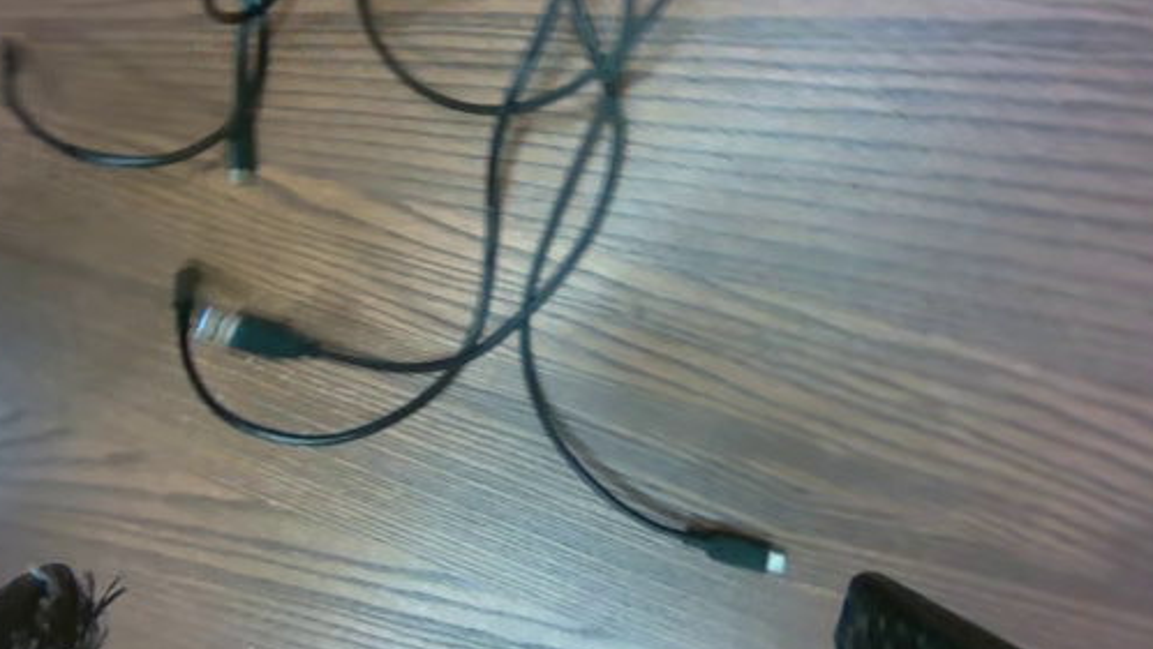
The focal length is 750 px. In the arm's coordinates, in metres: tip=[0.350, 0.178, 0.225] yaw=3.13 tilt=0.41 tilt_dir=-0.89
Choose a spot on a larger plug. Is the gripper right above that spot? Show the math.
Larger plug: pixel (243, 338)
Where the gripper would land: (625, 353)
Gap right in the picture ≈ -0.187 m
Gap up in the picture ≈ -0.002 m
Picture right, in the arm's axes = (cos(yaw), sin(yaw)) = (cos(3.13), sin(3.13)) = (-1.000, 0.012)
Picture up, in the arm's axes = (-sin(yaw), cos(yaw)) = (-0.012, -1.000)
Move = gap right × picture right + gap up × picture up = -0.187 × (-1.000, 0.012) + (-0.002) × (-0.012, -1.000) = (0.187, 0.000) m
New position = tip + move = (0.350, 0.178) + (0.187, 0.000) = (0.537, 0.178) m
Length of the move = √(0.187² + 0.000²) = 0.187 m
Lined up (within 0.02 m)? 0.187 ≥ 0.02, so no
